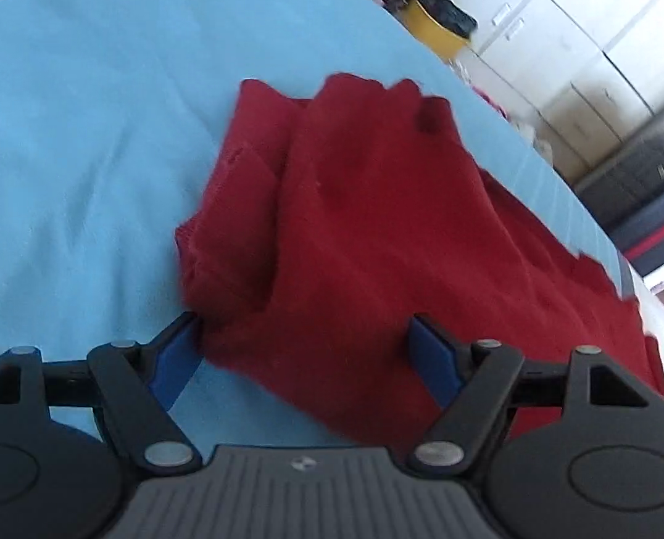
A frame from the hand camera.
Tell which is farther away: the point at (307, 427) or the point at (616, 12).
the point at (616, 12)
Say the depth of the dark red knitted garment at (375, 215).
19.5 cm
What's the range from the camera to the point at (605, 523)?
4.7 cm
